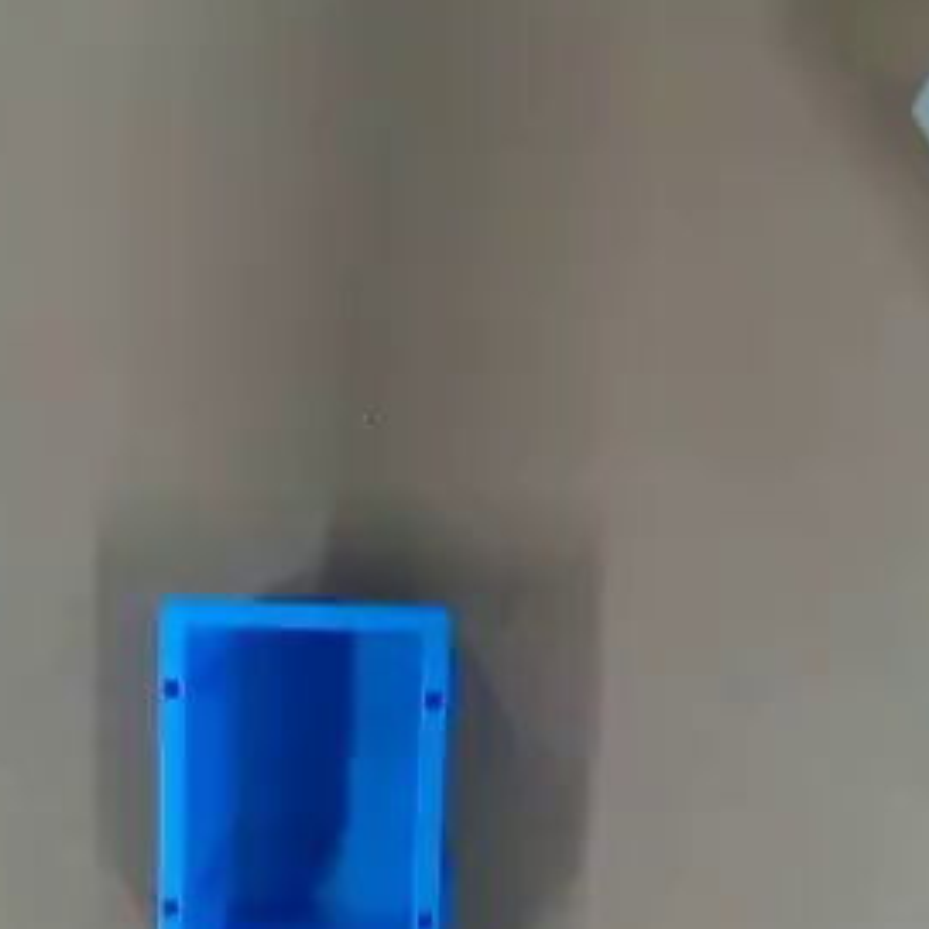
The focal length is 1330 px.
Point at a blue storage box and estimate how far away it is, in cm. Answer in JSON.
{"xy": [303, 714], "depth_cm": 59.1}
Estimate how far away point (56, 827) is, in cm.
60.9
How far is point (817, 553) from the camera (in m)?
0.567
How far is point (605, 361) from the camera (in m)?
0.564
